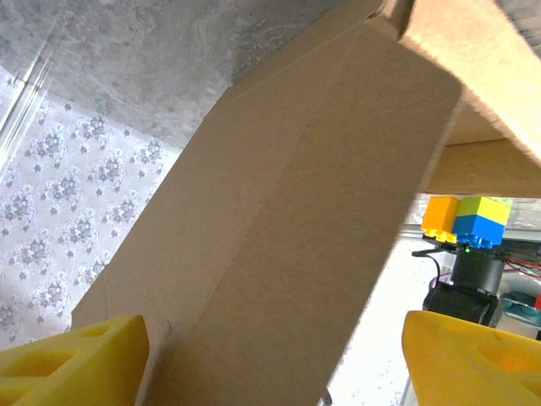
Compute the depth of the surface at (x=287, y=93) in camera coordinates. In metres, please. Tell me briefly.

Roughly 0.134 m.

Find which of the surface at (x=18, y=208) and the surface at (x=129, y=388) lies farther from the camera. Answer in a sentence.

The more distant is the surface at (x=18, y=208).

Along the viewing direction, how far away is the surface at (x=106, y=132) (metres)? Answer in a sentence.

That's 0.654 m.

